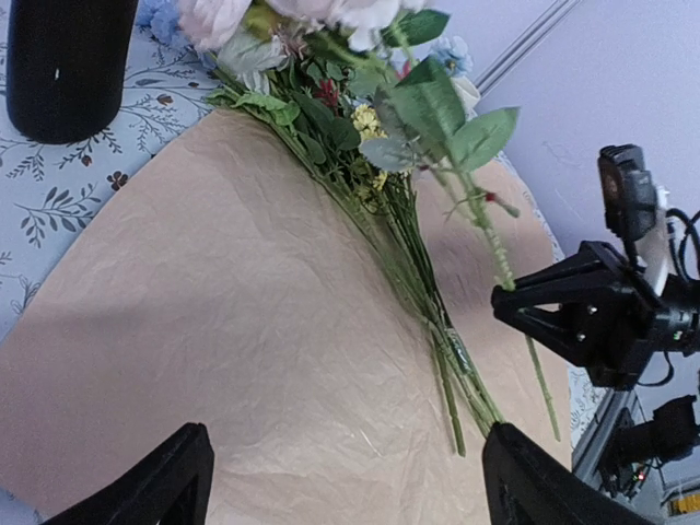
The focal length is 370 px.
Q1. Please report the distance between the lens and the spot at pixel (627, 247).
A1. 192 millimetres

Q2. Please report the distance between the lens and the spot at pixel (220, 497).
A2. 165 millimetres

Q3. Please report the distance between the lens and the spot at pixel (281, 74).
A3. 318 millimetres

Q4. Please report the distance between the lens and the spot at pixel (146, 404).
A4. 172 millimetres

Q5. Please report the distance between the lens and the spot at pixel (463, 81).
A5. 550 millimetres

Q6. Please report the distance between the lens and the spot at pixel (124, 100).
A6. 261 millimetres

